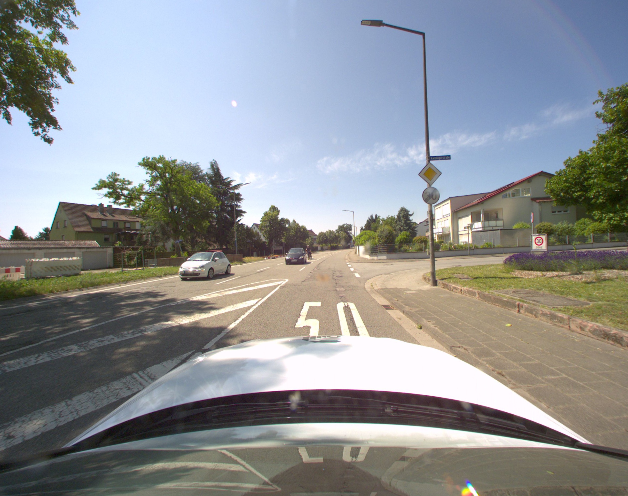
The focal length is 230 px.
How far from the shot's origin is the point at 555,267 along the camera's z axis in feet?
24.7

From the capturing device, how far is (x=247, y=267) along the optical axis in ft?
66.1

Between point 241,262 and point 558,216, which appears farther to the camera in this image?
point 558,216

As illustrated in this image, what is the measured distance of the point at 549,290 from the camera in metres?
5.30

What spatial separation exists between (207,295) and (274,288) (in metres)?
2.40

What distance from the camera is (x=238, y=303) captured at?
6.67 meters

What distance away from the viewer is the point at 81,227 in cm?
4219

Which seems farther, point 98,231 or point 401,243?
point 98,231

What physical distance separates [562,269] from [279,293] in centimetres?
910

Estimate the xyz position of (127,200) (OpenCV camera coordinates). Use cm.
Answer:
(-2436, -582, 2991)

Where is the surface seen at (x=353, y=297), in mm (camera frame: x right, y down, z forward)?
(1107, 1550, 7319)

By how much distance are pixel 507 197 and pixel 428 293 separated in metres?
35.2

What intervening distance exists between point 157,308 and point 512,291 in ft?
29.0

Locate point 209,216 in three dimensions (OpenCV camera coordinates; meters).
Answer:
(-14.88, -4.06, 32.10)

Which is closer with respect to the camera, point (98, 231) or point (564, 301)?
point (564, 301)

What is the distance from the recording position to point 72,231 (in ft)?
135

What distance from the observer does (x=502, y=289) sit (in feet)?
18.7

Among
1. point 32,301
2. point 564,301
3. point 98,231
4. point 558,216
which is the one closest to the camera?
point 564,301

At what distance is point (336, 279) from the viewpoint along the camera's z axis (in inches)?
442

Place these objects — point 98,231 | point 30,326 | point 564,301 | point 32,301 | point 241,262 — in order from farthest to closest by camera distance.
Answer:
1. point 98,231
2. point 241,262
3. point 32,301
4. point 30,326
5. point 564,301

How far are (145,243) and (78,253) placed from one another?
818 inches

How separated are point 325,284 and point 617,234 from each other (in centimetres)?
3471

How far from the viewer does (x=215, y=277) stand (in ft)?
43.0
